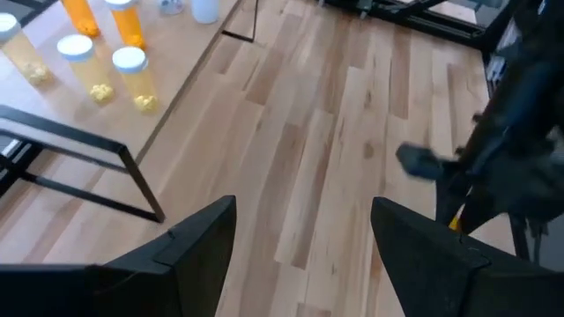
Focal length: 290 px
Toward which side of the frame must the white cap at pixel (129, 60) be moved to get to the yellow bottle at pixel (18, 48)? Say left or right. Left
Determine whether the orange medicine bottle at pixel (86, 20) lies to the left or right of the gripper fingers in image coordinates. Left
Is the gripper's fingertip position short of the yellow bottle at pixel (18, 48) after moving 0.1 m forward? Write 1 for yes and 0 for no. 1
